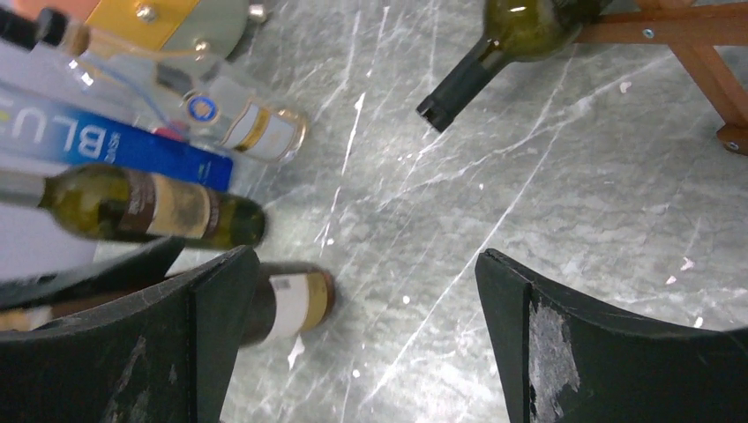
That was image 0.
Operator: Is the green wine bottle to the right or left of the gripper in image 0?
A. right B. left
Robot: B. left
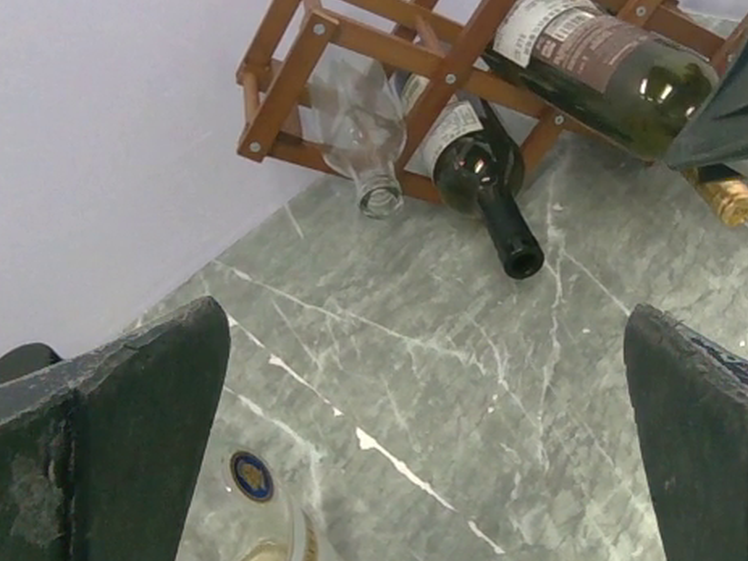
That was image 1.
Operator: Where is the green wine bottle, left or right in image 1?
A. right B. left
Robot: A. right
